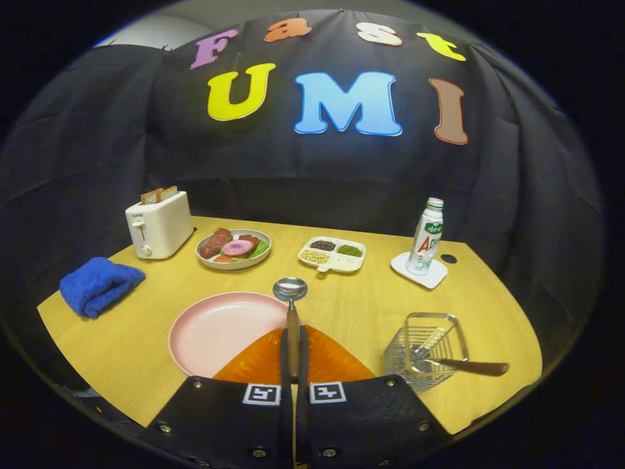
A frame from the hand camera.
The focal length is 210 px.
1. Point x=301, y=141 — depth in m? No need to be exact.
0.68 metres
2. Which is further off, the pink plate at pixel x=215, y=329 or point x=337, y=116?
point x=337, y=116
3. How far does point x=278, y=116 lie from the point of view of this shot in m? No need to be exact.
0.65 metres
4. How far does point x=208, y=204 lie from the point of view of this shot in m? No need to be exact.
0.86 metres
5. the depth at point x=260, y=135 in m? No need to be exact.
0.70 metres
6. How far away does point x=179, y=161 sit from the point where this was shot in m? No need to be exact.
0.79 metres
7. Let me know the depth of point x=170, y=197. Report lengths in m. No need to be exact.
0.53 metres
